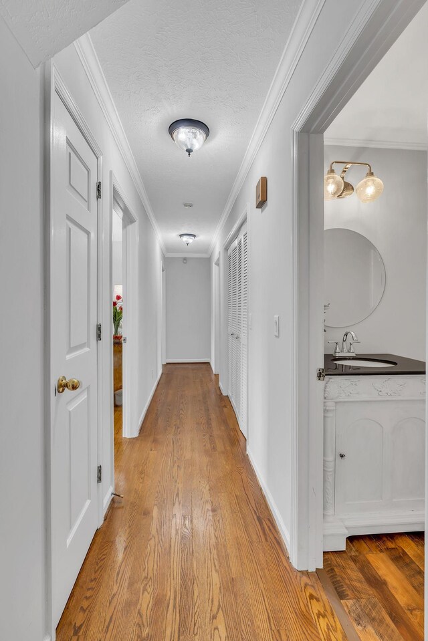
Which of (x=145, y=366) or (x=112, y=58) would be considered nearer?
(x=112, y=58)

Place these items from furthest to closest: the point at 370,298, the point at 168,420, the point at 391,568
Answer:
the point at 168,420 → the point at 370,298 → the point at 391,568

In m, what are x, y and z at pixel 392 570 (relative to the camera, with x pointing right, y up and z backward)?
(0.80, -1.12, -1.57)

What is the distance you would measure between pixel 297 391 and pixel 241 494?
3.50 feet

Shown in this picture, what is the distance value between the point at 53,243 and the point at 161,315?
5350 mm

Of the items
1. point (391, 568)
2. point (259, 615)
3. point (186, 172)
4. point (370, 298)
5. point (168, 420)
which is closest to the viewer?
point (259, 615)

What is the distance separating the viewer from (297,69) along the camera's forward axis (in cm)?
159

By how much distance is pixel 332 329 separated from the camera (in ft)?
8.24

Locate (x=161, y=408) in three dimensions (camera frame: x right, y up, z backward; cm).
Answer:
(-63, -105, -418)

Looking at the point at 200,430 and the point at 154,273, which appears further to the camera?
the point at 154,273

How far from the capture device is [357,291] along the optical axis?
251cm

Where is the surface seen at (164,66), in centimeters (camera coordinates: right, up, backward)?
(-24, 125, -173)

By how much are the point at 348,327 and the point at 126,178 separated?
2.03m

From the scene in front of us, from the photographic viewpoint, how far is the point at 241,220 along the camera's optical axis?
10.5ft

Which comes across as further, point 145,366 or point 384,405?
point 145,366

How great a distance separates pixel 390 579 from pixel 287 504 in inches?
19.6

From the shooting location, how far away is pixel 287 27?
58.3 inches

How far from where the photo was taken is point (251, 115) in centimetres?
218

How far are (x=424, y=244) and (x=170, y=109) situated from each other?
1.98m

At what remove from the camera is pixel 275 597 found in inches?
56.2

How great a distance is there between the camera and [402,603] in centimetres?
139

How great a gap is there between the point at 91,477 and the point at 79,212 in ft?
4.24

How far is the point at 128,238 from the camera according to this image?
324 centimetres
